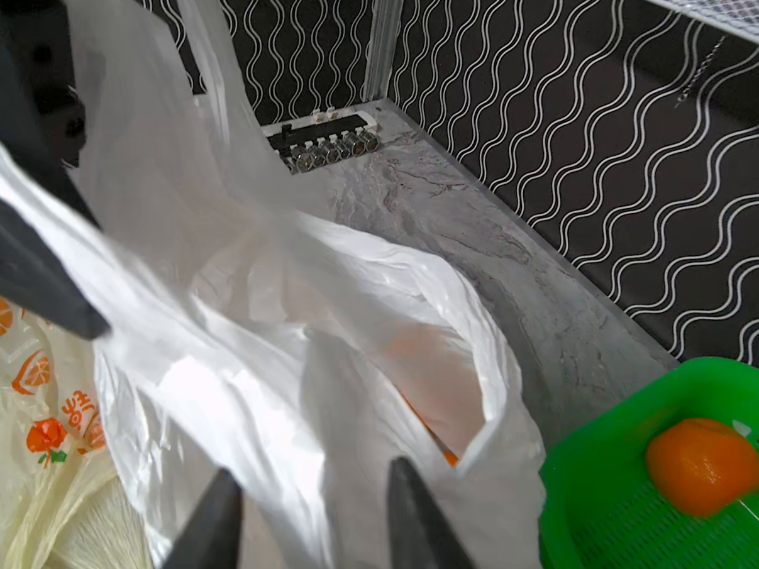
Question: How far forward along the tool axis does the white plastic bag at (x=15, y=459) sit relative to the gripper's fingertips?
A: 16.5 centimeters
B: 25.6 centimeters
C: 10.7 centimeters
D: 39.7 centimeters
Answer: A: 16.5 centimeters

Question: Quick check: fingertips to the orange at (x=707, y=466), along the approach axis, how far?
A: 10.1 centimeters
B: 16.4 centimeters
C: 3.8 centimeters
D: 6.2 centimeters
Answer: B: 16.4 centimeters

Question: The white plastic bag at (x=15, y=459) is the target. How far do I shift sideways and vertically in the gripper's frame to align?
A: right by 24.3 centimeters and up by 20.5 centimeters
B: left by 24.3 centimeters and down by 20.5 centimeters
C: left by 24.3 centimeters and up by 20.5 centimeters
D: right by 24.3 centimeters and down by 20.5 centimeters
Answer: B: left by 24.3 centimeters and down by 20.5 centimeters

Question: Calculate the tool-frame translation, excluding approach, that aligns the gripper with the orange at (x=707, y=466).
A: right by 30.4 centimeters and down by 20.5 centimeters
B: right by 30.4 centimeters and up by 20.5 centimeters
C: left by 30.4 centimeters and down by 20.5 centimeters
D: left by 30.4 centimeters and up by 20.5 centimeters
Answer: A: right by 30.4 centimeters and down by 20.5 centimeters

